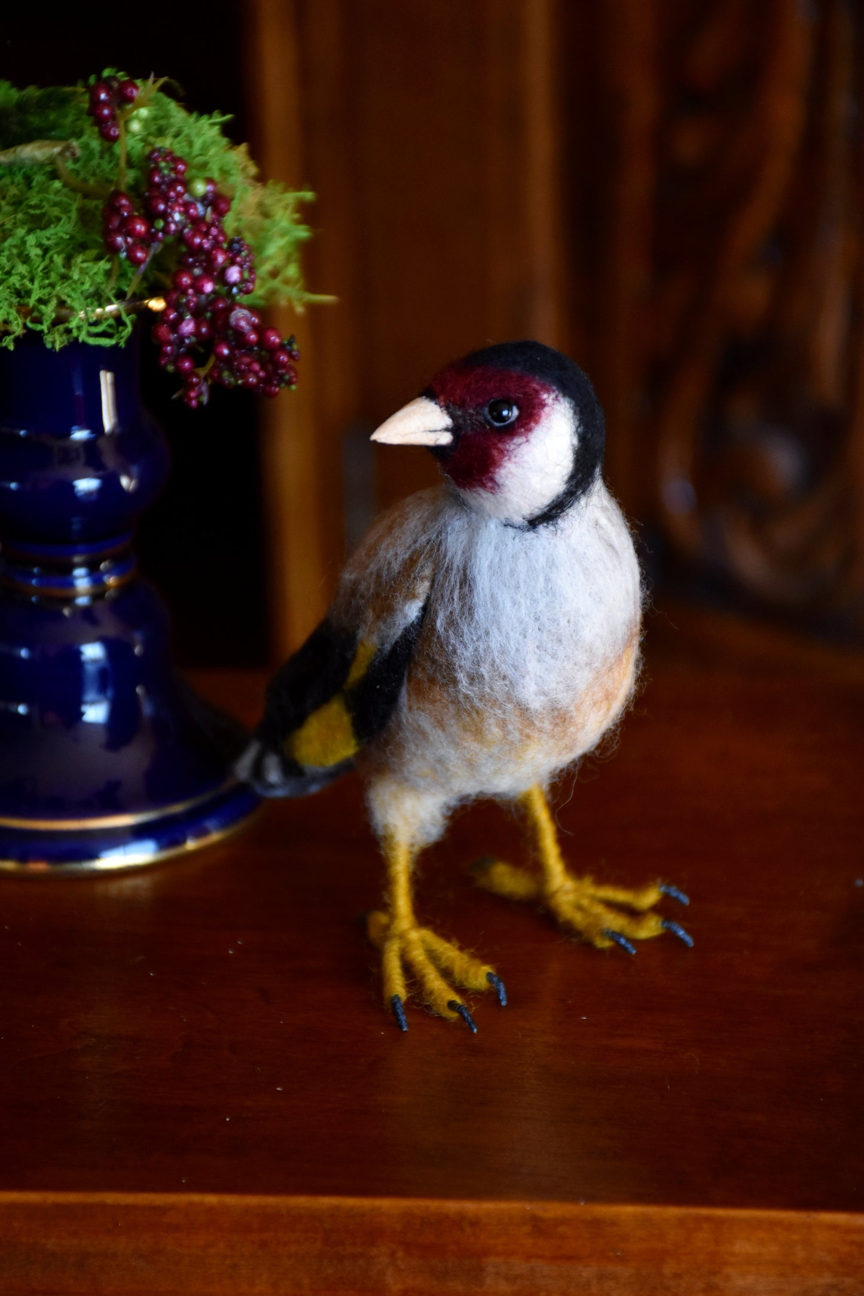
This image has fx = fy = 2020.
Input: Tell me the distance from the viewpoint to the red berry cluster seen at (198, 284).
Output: Roughly 39.5 centimeters from the viewpoint.
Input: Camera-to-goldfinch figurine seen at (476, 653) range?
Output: Looks like 38.6 centimeters.
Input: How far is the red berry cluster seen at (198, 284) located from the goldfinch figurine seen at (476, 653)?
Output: Looks like 9.1 centimeters.
